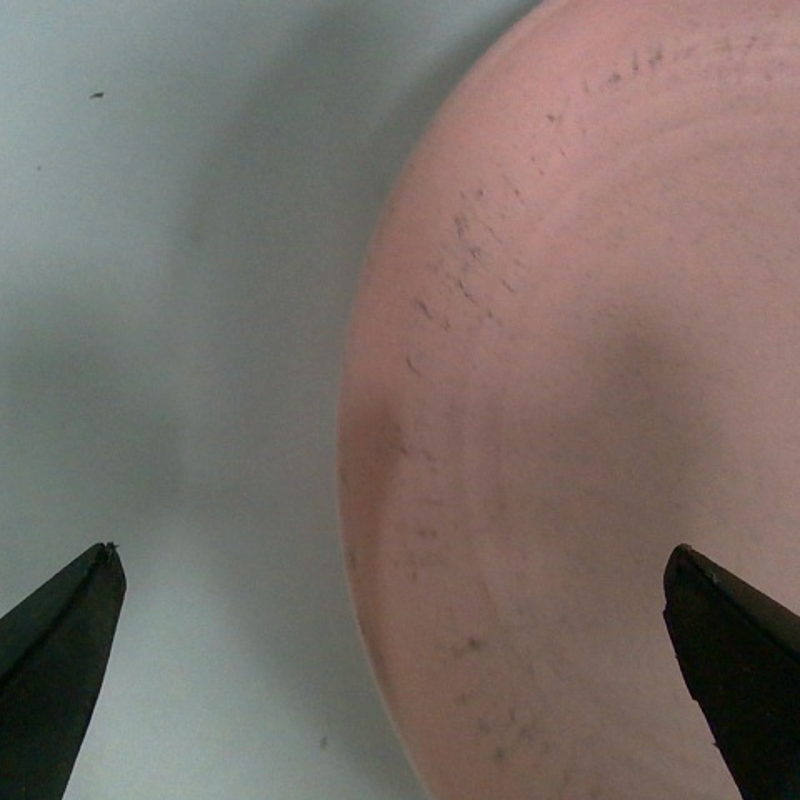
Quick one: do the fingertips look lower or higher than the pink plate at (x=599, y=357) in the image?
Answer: lower
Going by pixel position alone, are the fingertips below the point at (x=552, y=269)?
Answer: yes
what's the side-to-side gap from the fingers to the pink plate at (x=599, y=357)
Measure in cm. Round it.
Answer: right: 5 cm
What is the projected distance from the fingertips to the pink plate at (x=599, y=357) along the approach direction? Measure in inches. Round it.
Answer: 2 in
